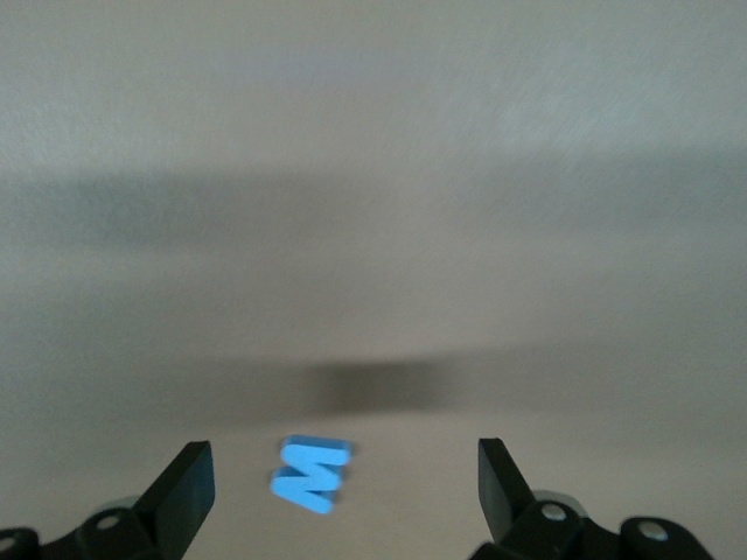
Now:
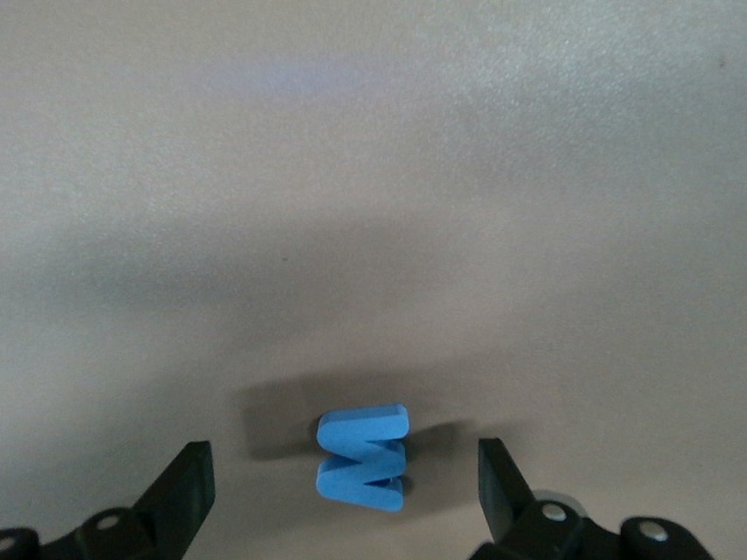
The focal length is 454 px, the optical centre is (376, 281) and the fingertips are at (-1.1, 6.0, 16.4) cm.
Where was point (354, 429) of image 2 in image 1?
[309, 453]
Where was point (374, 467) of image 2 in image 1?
[316, 481]
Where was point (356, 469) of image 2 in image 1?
[303, 480]
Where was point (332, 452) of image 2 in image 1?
[289, 464]
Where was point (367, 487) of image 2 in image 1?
[307, 493]
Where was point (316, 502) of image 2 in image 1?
[266, 495]
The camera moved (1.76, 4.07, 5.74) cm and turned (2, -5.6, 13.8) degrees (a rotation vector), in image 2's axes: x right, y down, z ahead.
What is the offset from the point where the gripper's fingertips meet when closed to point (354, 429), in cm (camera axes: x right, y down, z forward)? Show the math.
Match in image 1: (309, 453)
Lens distortion: small
Without the rotation = (309, 453) rotated by (-2, 5.6, -13.8) degrees = (398, 476)
Disparity in y = 476 - 429 = 47 px
Pixels from centre = 476 - 281 = 195 px
Depth = (focal length * move down - pixels from centre * move ahead) / disparity = (454 * 4.07 - 195 * 5.74) / 47 = (1847.78 - 1119.3) / 47 = 728.48 / 47 = 15.5 cm
Right of the camera = (x - centre x) * depth / focal length = (354 - 376) * 15.5 / 454 = -0.8 cm
Down from the camera = (y - centre y) * depth / focal length = (429 - 281) * 15.5 / 454 = 5.1 cm
Offset = (right, down, depth) - fingertips = (-0.8, 5.1, 15.5) - (-1.1, 6.0, 16.4) = (0.3, -0.9, -0.9) cm
Between the fingers? yes
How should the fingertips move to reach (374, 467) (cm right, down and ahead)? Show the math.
Match in image 1: (316, 481)
Lens distortion: small
Without the rotation = (316, 481) rotated by (-2, 5.6, -13.8) degrees = (412, 503)
Disparity in x = 412 - 374 = 38 px
Pixels from centre = 412 - 376 = 36 px
Depth = (focal length * move right - pixels from centre * move ahead) / disparity = (454 * 1.76 - 36 * 5.74) / 38 = (799.04 - 206.64) / 38 = 592.4 / 38 = 15.6 cm
Right of the camera = (x - centre x) * depth / focal length = (374 - 376) * 15.6 / 454 = -0.1 cm
Down from the camera = (y - centre y) * depth / focal length = (467 - 281) * 15.6 / 454 = 6.4 cm
Offset = (right, down, depth) - fingertips = (-0.1, 6.4, 15.6) - (-1.1, 6.0, 16.4) = (1.0, 0.4, -0.8) cm
Between the fingers? yes
